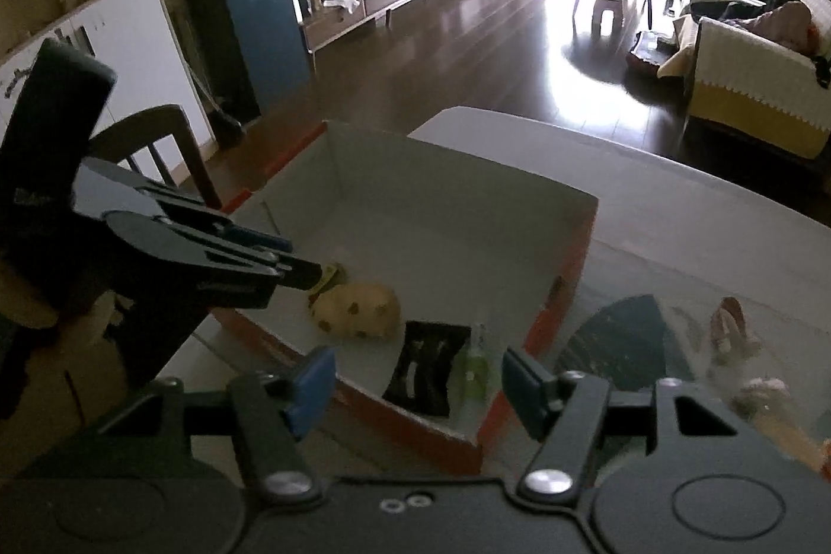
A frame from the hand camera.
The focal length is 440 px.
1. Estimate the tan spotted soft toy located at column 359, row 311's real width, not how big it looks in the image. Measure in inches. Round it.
Roughly 2 inches.
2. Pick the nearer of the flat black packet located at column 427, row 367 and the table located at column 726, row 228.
The flat black packet.
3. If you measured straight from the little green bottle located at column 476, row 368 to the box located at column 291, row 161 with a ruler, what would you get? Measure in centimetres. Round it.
Roughly 25 centimetres.
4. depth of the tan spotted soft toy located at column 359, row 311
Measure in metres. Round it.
Roughly 0.35 metres.
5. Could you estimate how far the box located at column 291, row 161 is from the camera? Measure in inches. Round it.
Roughly 16 inches.
